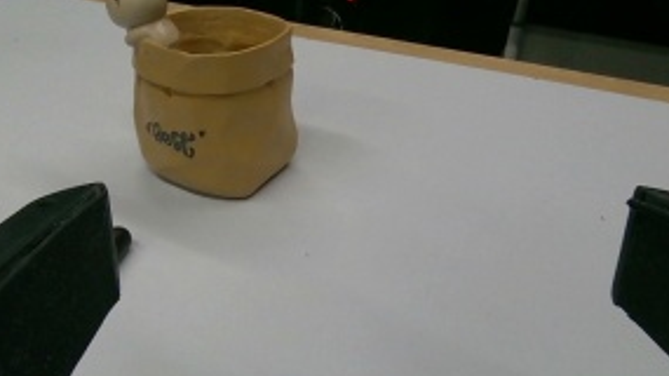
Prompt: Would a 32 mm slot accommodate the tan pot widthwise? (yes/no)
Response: No.

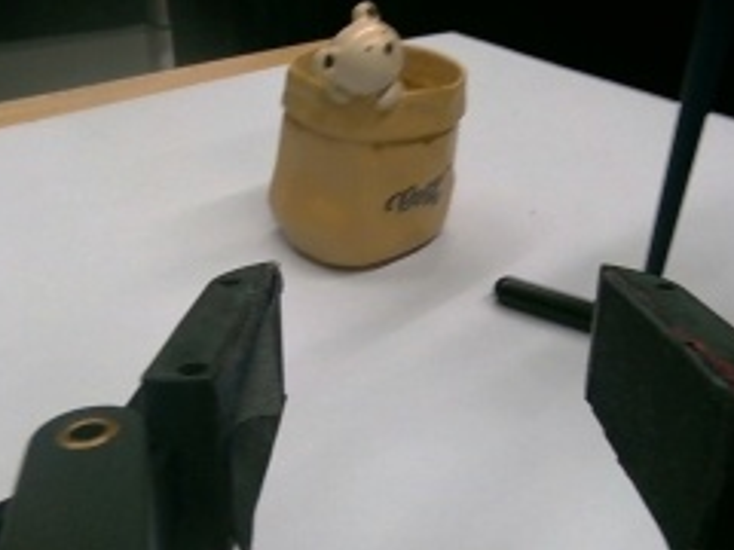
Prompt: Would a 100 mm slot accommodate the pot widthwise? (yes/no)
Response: Yes.

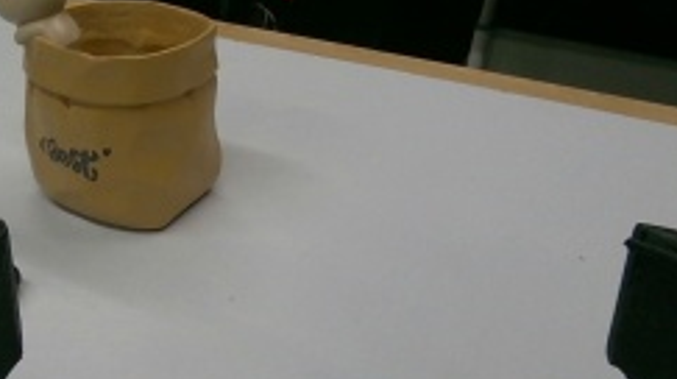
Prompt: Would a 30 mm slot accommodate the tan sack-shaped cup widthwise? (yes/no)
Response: No.

